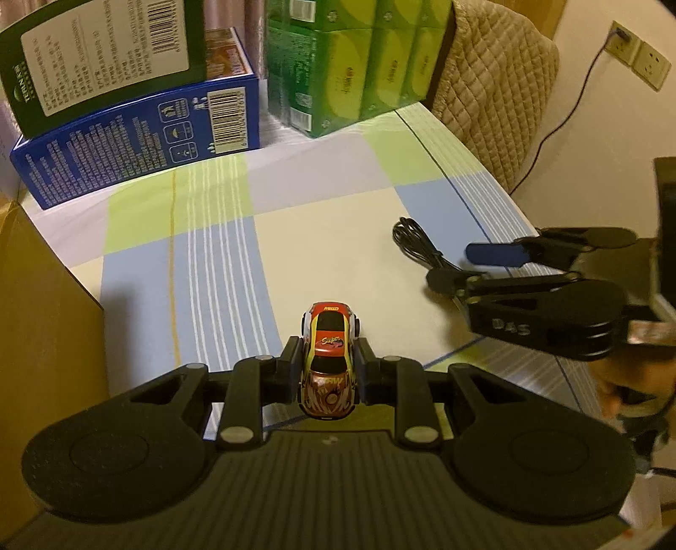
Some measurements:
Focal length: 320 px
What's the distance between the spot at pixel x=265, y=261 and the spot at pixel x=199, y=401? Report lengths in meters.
My estimate is 0.178 meters.
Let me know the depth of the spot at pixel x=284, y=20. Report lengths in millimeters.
Maybe 248 millimeters.
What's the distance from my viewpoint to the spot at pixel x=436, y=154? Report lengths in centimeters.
36.0 centimeters.
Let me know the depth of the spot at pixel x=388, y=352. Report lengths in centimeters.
22.1 centimeters from the camera.
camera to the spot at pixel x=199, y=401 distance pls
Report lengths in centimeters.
I'd estimate 7.8 centimeters.
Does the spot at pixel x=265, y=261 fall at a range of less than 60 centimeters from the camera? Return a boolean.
true
